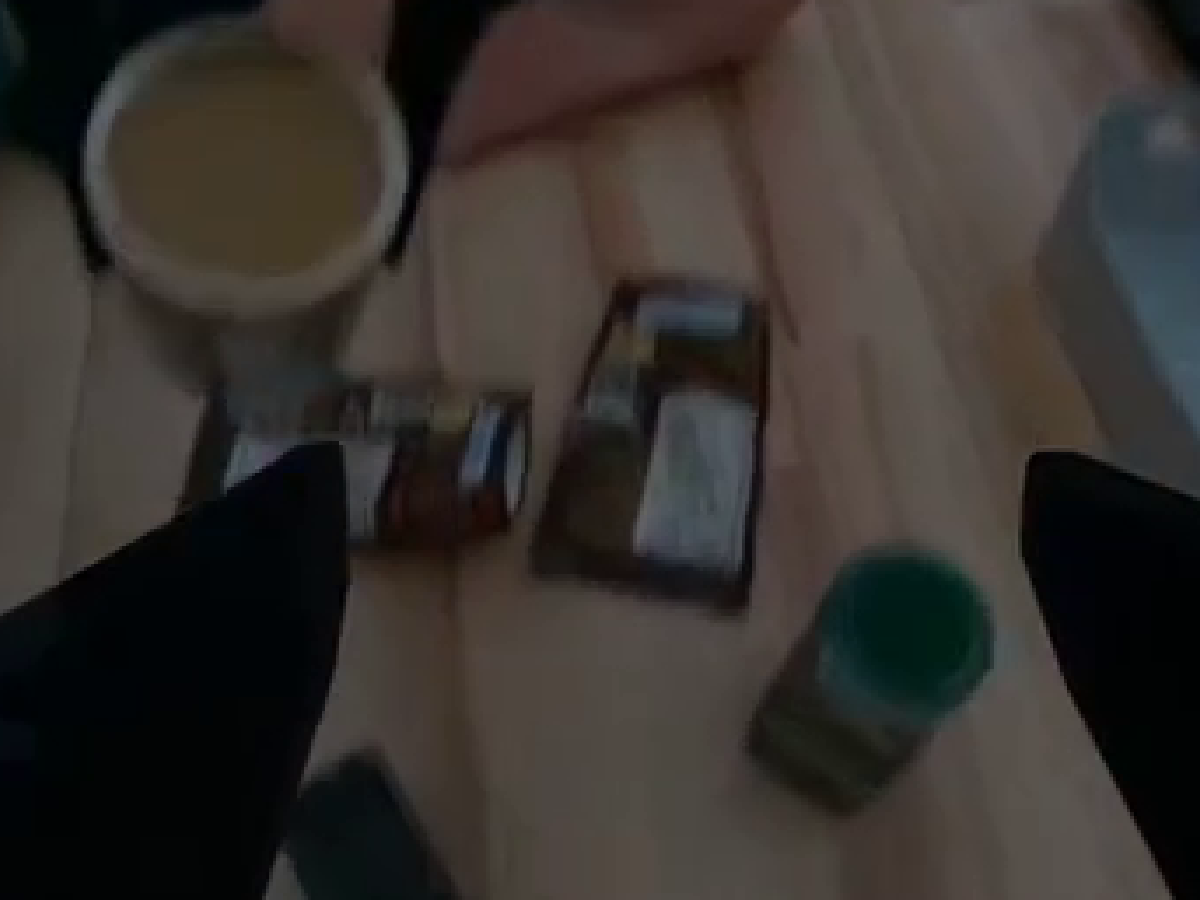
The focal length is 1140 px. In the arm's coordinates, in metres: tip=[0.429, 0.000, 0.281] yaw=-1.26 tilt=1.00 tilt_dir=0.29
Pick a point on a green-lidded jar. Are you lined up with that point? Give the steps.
Green-lidded jar: at (890, 656)
Going straight down, the gripper lands: below the picture
Offset right in the picture ≈ 0.068 m
Offset up in the picture ≈ 0.049 m
Picture right, in the arm's axes = (cos(yaw), sin(yaw)) = (cos(-1.26), sin(-1.26)) = (0.306, -0.952)
Picture up, in the arm's axes = (-sin(yaw), cos(yaw)) = (0.952, 0.306)
Move = offset right × picture right + offset up × picture up = 0.068 × (0.306, -0.952) + 0.049 × (0.952, 0.306) = (0.067, -0.050) m
New position = tip + move = (0.429, 0.000) + (0.067, -0.050) = (0.496, -0.050) m
Length of the move = √(0.067² + (-0.050)²) = 0.084 m
Lined up (within 0.02 m)? 0.084 ≥ 0.02, so no
